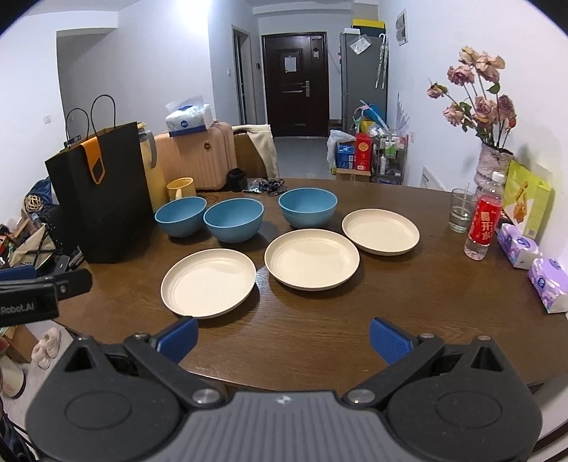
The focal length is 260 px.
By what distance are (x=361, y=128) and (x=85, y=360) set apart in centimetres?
296.2

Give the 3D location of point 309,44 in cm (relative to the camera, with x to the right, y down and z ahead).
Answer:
(44.2, -383.6, 362.9)

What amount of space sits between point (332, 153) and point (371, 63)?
148.3cm

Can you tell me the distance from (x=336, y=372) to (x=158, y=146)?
91.7 centimetres

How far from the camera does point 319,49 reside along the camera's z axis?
3.667 m

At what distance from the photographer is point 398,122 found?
2.178 m

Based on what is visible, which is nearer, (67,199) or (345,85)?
(67,199)

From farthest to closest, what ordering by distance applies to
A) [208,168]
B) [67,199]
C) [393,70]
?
[393,70] → [208,168] → [67,199]

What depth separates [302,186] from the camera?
2.991ft

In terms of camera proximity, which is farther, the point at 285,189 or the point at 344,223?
the point at 285,189

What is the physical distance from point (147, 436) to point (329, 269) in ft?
1.719

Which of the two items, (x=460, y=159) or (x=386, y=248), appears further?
(x=460, y=159)

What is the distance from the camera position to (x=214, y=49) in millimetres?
2372

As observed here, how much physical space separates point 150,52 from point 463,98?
11.034ft

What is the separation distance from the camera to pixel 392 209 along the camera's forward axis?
2.512ft

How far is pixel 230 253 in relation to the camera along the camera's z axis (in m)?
0.577

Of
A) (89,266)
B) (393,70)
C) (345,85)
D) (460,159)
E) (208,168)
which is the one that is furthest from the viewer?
(345,85)

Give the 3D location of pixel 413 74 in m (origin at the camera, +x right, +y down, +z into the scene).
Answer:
(1.020, -1.442, 1.536)

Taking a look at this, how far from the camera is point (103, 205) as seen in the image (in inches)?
21.20

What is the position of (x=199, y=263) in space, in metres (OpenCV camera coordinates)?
(-0.192, 0.016, 0.573)

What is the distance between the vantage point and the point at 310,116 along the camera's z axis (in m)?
4.537

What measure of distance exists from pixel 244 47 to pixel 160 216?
4.373 metres

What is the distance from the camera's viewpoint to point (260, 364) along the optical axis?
0.389 m
